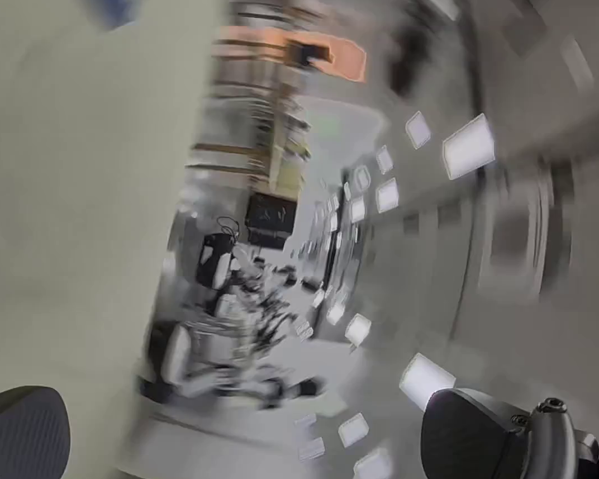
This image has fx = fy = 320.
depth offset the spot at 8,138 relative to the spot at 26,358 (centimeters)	-11.0
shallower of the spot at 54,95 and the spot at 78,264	spot at 54,95
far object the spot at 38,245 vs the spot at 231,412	spot at 231,412
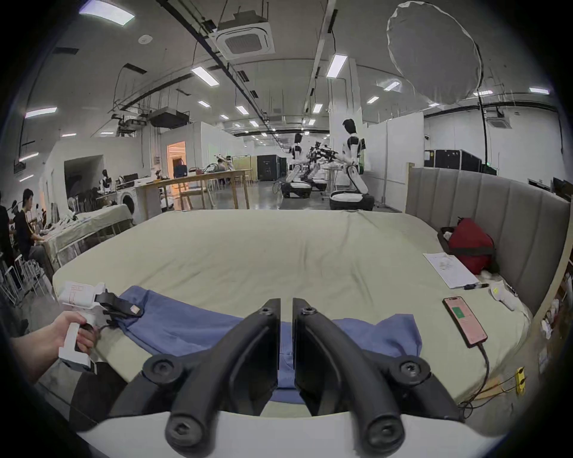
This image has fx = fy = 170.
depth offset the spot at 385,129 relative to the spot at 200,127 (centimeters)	-302.5
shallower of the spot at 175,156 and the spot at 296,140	spot at 296,140
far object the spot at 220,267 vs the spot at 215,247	spot at 215,247
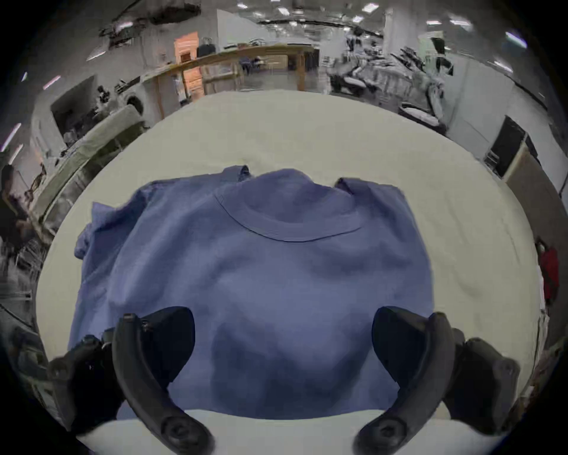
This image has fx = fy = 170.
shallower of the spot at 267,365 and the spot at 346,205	spot at 267,365
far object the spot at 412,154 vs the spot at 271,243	spot at 412,154
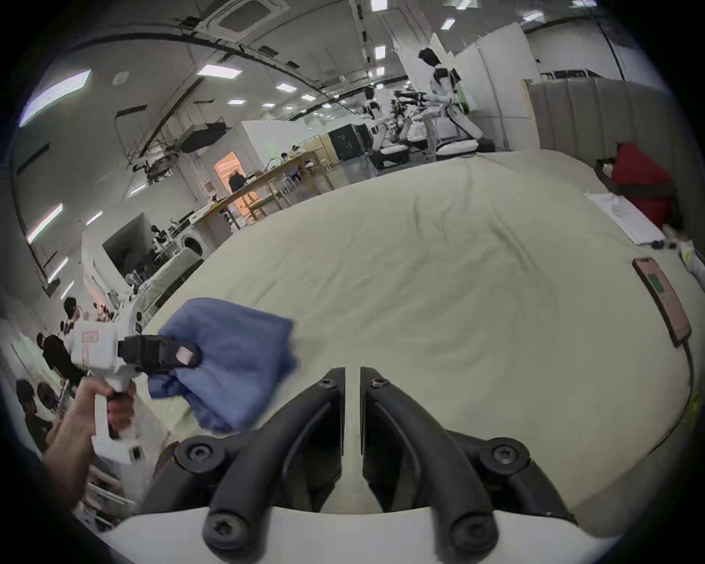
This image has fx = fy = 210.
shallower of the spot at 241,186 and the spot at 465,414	spot at 465,414
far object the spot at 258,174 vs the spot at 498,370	spot at 258,174
